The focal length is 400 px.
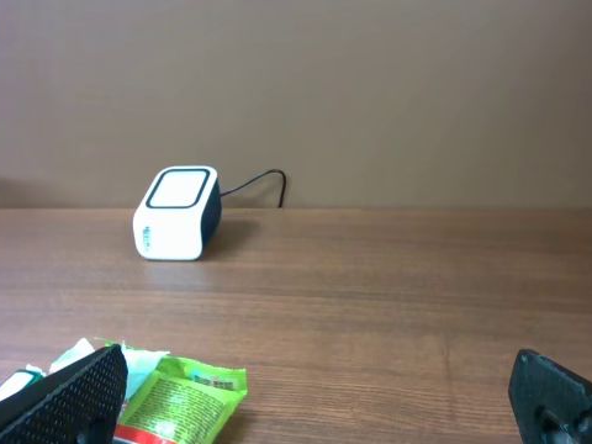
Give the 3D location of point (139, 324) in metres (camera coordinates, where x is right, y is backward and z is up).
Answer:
(-0.155, -0.407, -0.102)

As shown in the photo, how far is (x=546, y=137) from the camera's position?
21.06 inches

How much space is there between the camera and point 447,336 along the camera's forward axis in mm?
357

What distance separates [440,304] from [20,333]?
16.60 inches

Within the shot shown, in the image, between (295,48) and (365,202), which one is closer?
(295,48)

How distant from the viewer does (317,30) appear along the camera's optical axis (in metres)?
0.525

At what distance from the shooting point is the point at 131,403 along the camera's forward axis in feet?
0.868

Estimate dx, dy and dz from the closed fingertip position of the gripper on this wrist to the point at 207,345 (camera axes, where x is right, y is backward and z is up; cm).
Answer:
(-8.5, -27.7, -7.9)

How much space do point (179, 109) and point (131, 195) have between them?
181 mm

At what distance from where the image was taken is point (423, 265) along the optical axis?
462mm

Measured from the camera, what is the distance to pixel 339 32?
52.2 centimetres

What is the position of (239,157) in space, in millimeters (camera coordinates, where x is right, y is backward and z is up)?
(-85, -624, 100)

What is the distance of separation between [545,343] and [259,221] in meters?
0.395

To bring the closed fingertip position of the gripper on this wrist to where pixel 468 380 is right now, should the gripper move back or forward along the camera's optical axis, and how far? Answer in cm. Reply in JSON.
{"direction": "forward", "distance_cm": 21.6}

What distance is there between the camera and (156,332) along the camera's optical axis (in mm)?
395

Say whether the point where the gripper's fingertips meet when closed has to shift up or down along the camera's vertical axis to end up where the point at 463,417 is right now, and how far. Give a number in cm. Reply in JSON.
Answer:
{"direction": "down", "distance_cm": 10.7}

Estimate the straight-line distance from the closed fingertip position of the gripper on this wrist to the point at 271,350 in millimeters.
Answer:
277

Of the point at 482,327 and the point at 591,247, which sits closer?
the point at 482,327

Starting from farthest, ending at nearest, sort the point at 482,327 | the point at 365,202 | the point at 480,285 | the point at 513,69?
the point at 365,202
the point at 513,69
the point at 480,285
the point at 482,327

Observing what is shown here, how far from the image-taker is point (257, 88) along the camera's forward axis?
573 millimetres

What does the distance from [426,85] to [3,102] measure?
64.7 cm

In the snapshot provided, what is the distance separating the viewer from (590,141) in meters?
0.528

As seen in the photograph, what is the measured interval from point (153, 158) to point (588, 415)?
66.1 centimetres

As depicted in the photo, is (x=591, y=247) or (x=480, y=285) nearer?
(x=480, y=285)

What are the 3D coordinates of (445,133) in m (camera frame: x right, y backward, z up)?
(0.213, -0.556, 0.125)

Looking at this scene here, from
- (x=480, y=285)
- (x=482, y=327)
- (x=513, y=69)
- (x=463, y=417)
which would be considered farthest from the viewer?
(x=513, y=69)

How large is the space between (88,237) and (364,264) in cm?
40.4
